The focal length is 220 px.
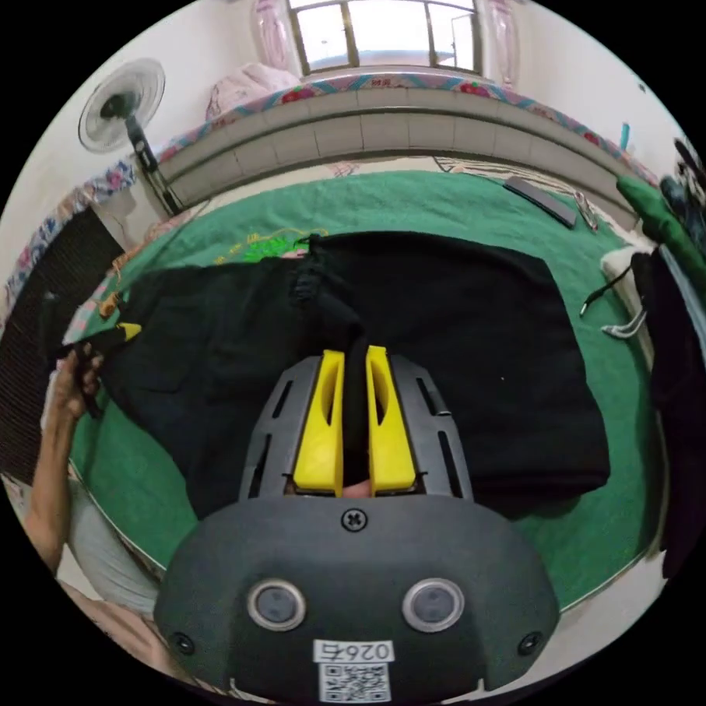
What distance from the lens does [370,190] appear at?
0.392m

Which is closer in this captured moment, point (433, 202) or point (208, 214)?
point (433, 202)

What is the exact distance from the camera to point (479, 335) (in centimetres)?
19.2

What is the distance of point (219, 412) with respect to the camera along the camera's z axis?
0.193 metres

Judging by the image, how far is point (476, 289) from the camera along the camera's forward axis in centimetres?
21.6

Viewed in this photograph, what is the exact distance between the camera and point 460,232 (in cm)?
30.6

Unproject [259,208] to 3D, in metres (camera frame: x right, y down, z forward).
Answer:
(-0.225, -0.342, 0.435)

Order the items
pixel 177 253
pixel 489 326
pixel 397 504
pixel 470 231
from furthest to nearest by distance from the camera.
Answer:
pixel 177 253
pixel 470 231
pixel 489 326
pixel 397 504

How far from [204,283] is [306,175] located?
509 mm

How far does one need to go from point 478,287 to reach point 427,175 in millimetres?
394

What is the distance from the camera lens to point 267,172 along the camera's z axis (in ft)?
3.096

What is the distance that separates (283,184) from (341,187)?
0.267 m

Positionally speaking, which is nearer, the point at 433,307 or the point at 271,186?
the point at 433,307

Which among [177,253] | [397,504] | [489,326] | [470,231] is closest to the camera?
[397,504]

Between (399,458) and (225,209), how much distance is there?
713mm

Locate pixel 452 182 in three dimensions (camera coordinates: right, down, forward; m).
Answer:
(0.221, -0.387, 0.379)

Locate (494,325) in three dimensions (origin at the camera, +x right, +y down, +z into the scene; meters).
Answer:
(0.144, -0.028, 0.195)

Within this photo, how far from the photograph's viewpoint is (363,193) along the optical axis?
0.391 metres

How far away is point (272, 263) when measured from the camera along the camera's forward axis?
0.970ft

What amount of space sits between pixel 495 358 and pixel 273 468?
0.657 feet

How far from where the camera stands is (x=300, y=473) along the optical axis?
6.2cm

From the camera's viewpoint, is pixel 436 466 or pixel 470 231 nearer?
pixel 436 466

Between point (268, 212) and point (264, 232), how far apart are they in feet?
0.278
